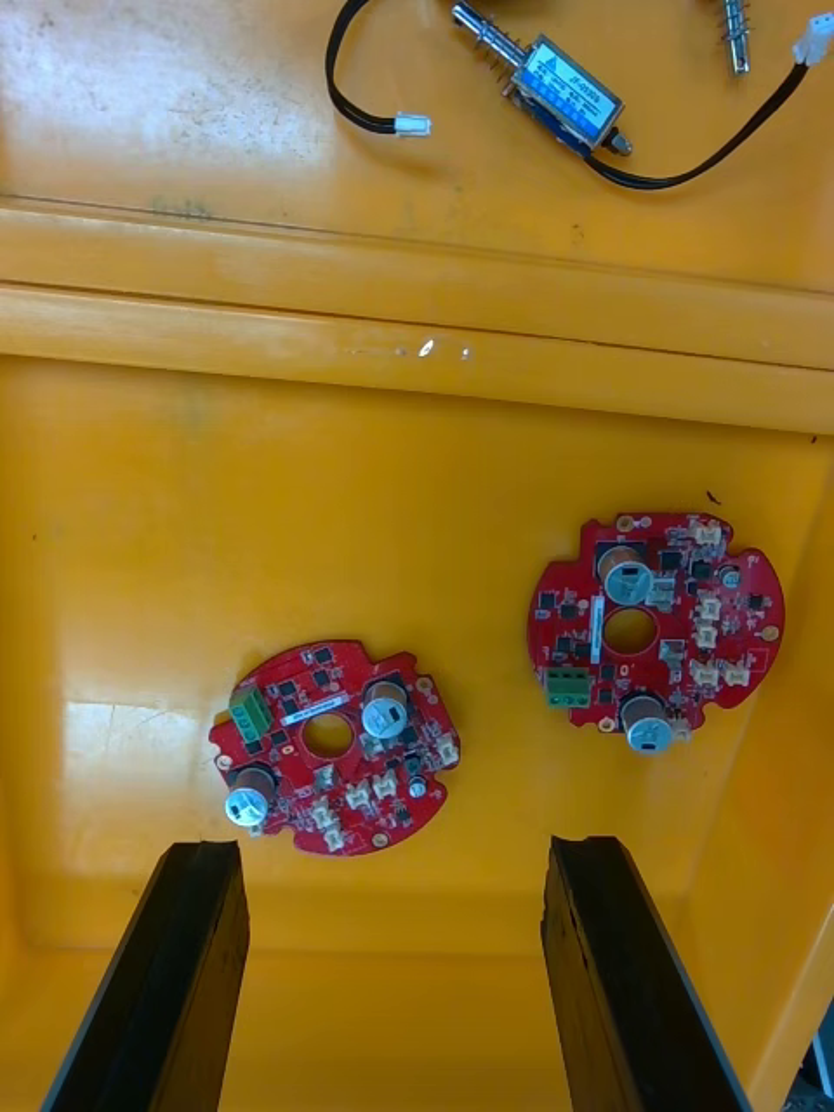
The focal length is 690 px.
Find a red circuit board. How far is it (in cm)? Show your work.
Pixel: (311, 796)
Edges: (275, 780), (438, 699)
Size in pixels = √((438 − 275)² + (780 − 699)²) = 182 px
Physical size ≈ 7.2 cm
Depth = focal length × physical size ÷ size in pixels = 690 × 7.2 ÷ 182 = 27.3 cm
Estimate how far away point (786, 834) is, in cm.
25.2
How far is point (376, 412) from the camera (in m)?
0.22
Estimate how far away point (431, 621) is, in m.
0.25
